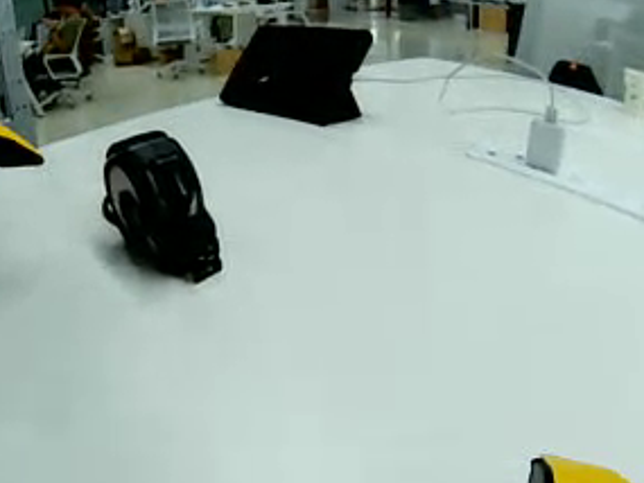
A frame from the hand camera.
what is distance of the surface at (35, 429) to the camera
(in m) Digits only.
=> 0.192
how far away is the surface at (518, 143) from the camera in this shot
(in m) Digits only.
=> 0.535
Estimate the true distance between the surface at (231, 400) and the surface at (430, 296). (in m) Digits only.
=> 0.138
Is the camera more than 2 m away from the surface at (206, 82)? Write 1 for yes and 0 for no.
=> 1
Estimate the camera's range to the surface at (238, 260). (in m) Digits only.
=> 0.326
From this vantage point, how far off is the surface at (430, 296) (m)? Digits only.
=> 0.291
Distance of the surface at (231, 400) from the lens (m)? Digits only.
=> 0.220
